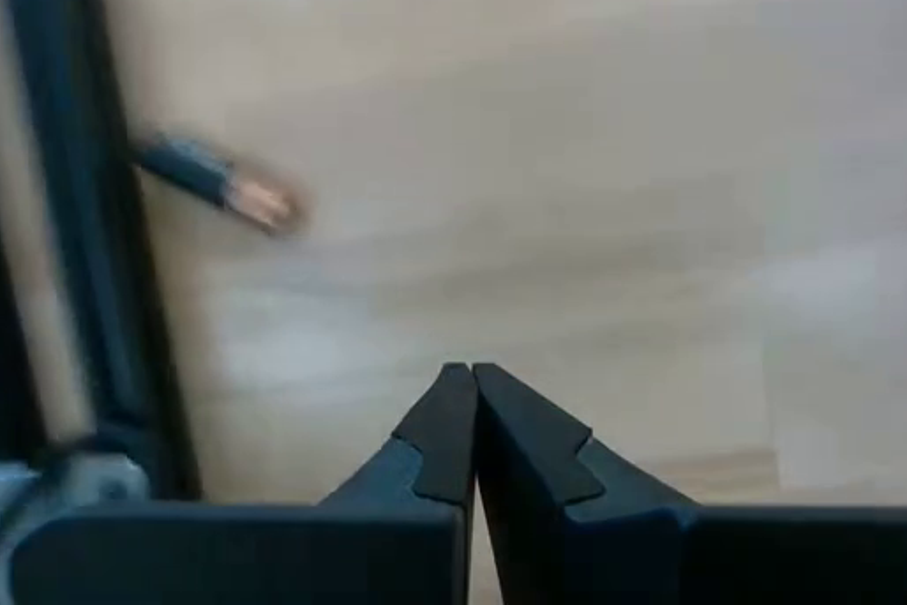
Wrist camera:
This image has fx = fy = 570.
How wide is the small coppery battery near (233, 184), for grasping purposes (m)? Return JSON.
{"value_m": 0.014}
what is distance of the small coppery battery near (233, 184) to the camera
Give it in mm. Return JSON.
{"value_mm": 174}
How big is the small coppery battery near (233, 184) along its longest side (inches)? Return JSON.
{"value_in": 2.1}
